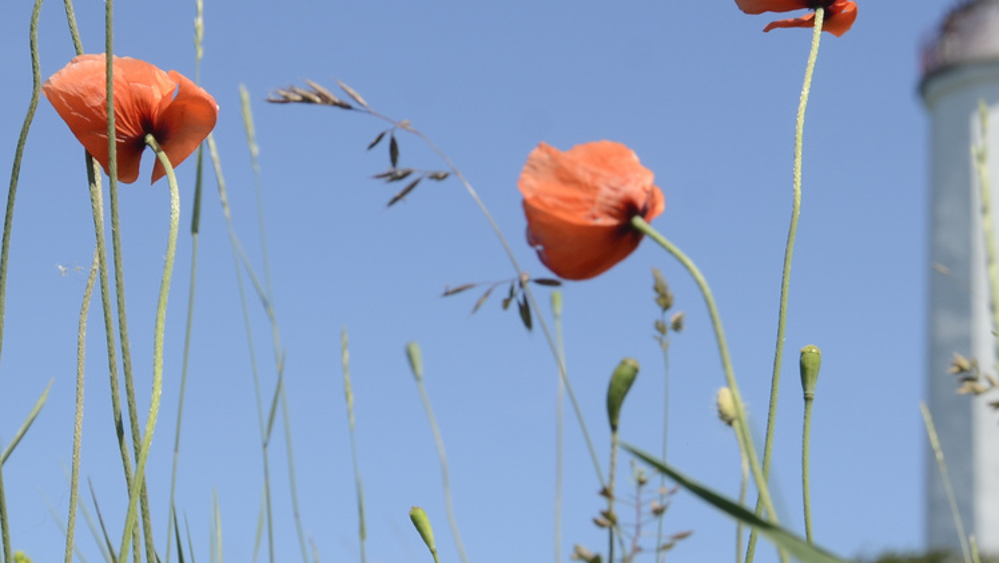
- What is the longest dimension of the orange poppy flower at 134,110? No need to be exact. Tell me briefly.
- Somewhere around 6 cm.
- Give the depth of the orange poppy flower at 134,110 relative to the camera. No need to be exact. Tell me briefly.
- Maybe 100 cm.
